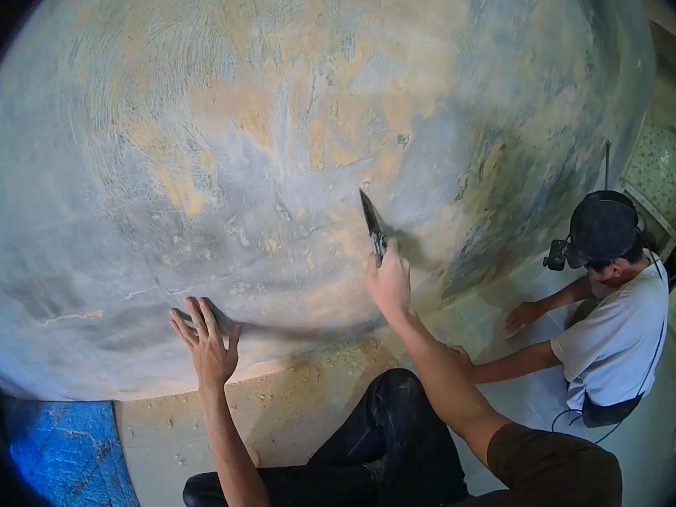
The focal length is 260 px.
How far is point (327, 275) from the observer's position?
0.478m

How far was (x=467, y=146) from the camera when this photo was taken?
38.3cm

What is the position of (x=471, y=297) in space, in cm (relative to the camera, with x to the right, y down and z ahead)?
(51.8, 17.5, 91.3)

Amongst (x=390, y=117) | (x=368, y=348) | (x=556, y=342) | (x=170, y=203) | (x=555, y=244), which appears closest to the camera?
(x=170, y=203)

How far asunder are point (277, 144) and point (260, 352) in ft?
1.615

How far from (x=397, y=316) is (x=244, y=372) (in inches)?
18.58

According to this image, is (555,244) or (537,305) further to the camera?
(537,305)

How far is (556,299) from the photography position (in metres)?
0.792

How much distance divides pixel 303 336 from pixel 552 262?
2.165ft

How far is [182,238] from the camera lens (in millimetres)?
307

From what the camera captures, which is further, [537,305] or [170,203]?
[537,305]

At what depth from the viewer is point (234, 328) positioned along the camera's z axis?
0.462m

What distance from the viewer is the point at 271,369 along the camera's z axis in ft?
2.171

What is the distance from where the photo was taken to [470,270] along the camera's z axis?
2.457ft

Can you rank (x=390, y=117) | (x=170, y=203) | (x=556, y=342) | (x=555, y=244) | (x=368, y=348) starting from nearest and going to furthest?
1. (x=170, y=203)
2. (x=390, y=117)
3. (x=556, y=342)
4. (x=555, y=244)
5. (x=368, y=348)

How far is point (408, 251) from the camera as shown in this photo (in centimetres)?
52.7

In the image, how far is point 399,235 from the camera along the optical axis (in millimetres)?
476

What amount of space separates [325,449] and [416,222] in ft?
1.784

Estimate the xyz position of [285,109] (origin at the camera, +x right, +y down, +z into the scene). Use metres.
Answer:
(-0.061, -0.158, 0.251)

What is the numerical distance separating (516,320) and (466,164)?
728 mm

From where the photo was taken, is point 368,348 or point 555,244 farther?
point 368,348

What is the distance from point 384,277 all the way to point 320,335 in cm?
29.9

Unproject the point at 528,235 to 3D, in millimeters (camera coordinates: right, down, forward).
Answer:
(731, -67, 802)
